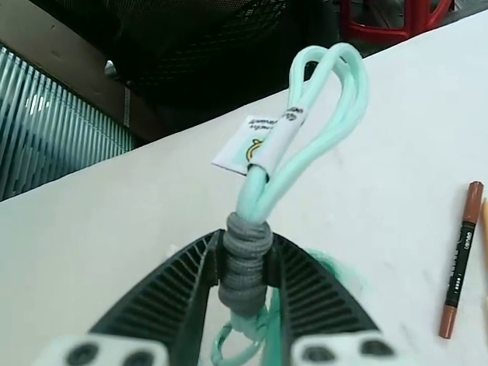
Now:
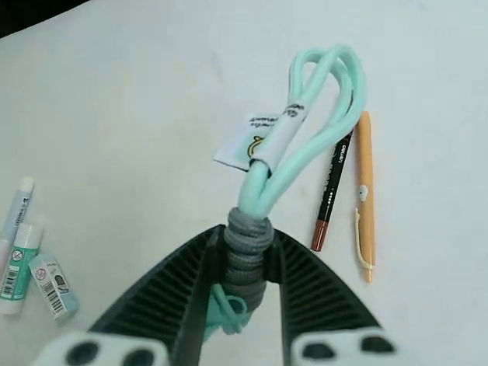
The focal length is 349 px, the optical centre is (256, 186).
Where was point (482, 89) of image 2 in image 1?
out of view
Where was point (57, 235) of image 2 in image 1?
hidden
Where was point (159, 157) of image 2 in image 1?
[285, 234]
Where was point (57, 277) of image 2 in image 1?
hidden
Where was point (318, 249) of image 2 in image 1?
[448, 336]
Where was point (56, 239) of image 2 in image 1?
hidden
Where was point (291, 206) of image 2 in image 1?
[415, 289]
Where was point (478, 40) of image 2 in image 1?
out of view
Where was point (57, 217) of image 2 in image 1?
hidden
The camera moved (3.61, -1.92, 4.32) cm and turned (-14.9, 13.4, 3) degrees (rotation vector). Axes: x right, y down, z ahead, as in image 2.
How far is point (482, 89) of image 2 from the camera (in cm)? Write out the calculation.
Match in image 1: out of view, so can't triangulate
Estimated depth ≈ 31.5 cm
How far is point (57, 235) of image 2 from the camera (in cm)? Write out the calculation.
Match in image 1: hidden, so can't triangulate
Estimated depth ≈ 35.5 cm
